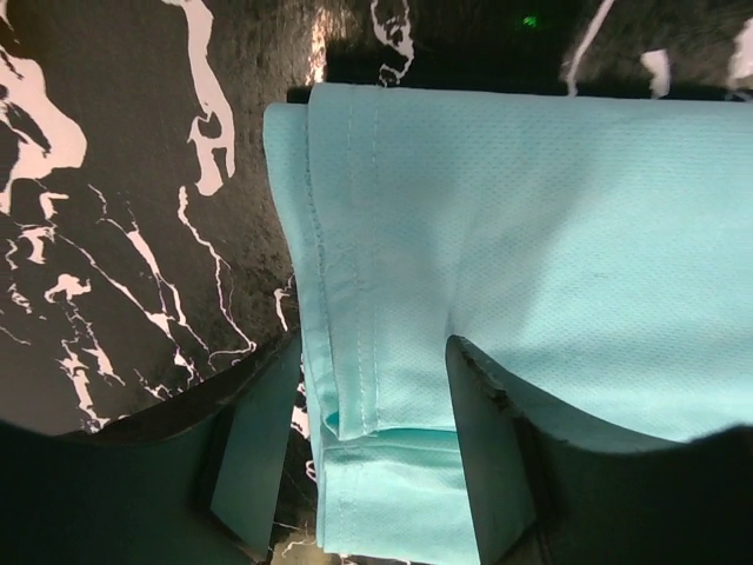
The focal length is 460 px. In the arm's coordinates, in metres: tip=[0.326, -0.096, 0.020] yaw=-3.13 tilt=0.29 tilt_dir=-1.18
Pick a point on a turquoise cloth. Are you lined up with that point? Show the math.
Turquoise cloth: at (571, 234)
Spot straight below the gripper: (372, 346)
Error right in the picture ~ 0.053 m
Error up in the picture ~ 0.043 m
Picture right, in the arm's axes = (cos(yaw), sin(yaw)) = (cos(-3.13), sin(-3.13)) = (-1.000, -0.012)
Picture up, in the arm's axes = (-sin(yaw), cos(yaw)) = (0.012, -1.000)
Move = error right * picture right + error up * picture up = 0.053 * (-1.000, -0.012) + 0.043 * (0.012, -1.000) = (-0.052, -0.044) m
Target = tip + move = (0.326, -0.096) + (-0.052, -0.044) = (0.274, -0.140) m
Distance to move = sqrt((-0.052)**2 + (-0.044)**2) = 0.068 m
Lined up (within 0.02 m)? 0.068 >= 0.02, so no
